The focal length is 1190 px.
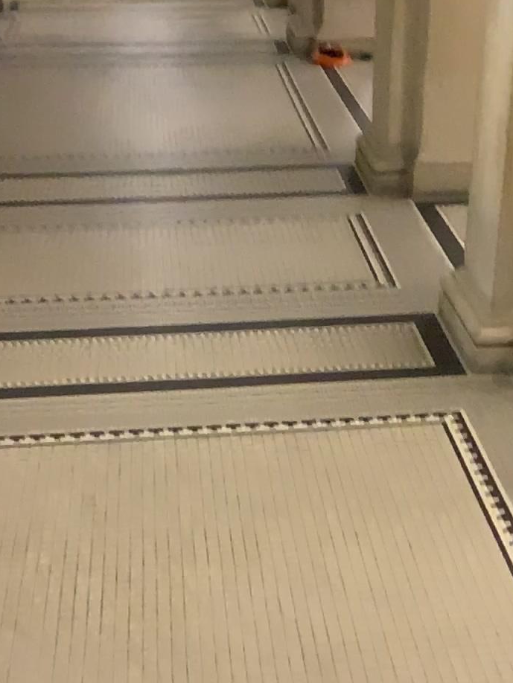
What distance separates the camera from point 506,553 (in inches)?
159

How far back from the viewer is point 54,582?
3.95m

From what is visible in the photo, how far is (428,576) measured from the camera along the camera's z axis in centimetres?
393

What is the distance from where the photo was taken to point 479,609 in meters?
3.76

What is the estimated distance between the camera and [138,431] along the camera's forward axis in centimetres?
478

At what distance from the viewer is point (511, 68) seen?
4.80 m

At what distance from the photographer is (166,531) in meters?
4.19

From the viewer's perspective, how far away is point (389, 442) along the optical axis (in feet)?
15.5
